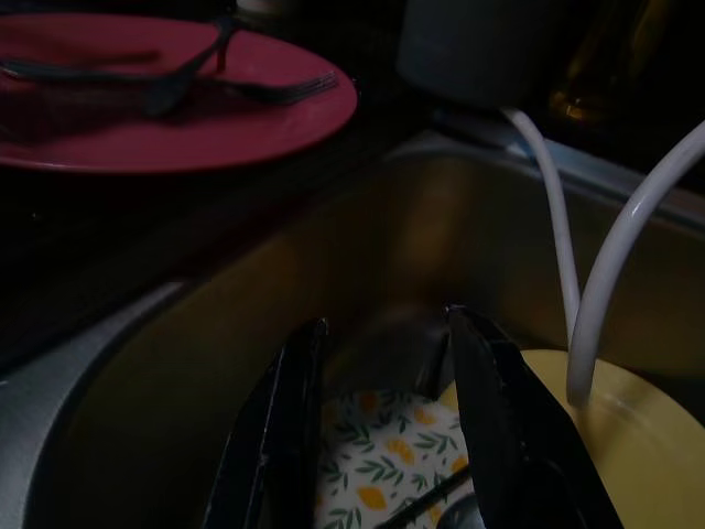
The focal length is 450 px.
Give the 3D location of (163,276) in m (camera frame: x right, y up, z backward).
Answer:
(-0.078, -0.008, -0.181)

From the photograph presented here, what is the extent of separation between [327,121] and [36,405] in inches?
6.37

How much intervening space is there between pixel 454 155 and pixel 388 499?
0.790 ft

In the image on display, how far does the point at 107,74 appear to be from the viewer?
9.60 inches

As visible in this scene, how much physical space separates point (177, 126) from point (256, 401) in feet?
0.589

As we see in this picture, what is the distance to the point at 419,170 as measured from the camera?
31.7 cm

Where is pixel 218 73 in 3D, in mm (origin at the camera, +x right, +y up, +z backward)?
(-85, 116, -278)

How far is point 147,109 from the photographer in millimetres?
220

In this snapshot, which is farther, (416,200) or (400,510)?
(416,200)

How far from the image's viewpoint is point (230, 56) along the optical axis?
29.3cm

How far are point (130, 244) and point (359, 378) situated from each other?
0.759ft

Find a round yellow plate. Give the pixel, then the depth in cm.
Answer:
(617, 424), 32.1 cm

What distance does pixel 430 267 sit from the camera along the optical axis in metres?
0.363

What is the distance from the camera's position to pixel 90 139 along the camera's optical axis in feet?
0.629

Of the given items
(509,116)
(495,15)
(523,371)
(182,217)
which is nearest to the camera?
(523,371)

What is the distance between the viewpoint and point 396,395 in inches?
13.51

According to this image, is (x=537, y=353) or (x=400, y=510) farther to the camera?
(x=537, y=353)

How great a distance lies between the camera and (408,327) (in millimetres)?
387
